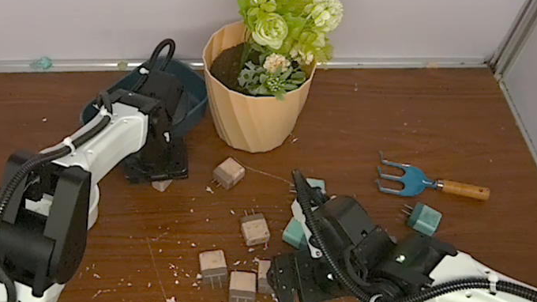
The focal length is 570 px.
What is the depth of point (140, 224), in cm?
100.0
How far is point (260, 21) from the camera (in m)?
0.87
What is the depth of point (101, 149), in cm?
67.1
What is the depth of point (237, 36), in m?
1.05
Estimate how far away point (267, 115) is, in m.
0.97
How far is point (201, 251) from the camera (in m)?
0.94
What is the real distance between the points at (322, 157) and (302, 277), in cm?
37.5
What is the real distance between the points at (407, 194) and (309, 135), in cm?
20.8
